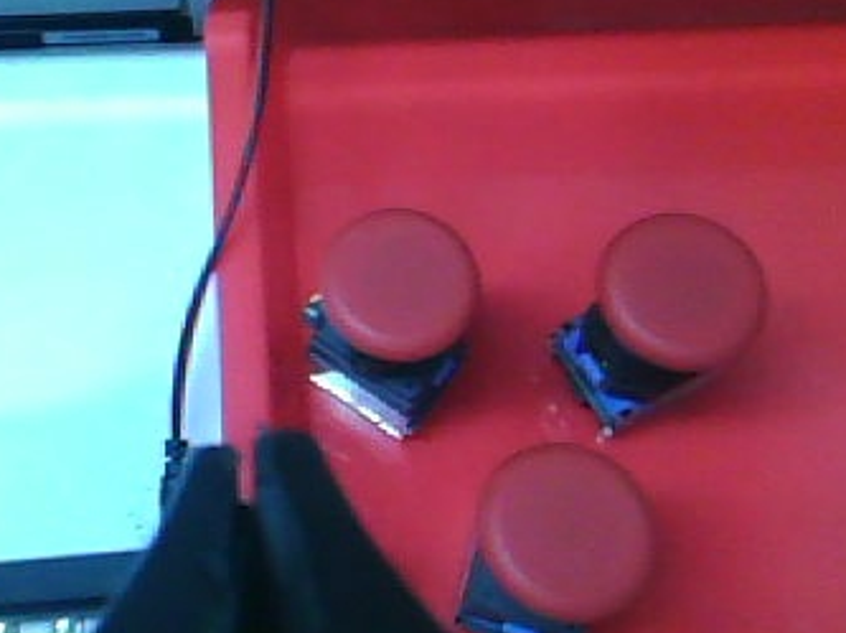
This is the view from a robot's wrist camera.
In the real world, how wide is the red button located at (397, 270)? approximately 3.7 cm
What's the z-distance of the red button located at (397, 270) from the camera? approximately 29.4 cm
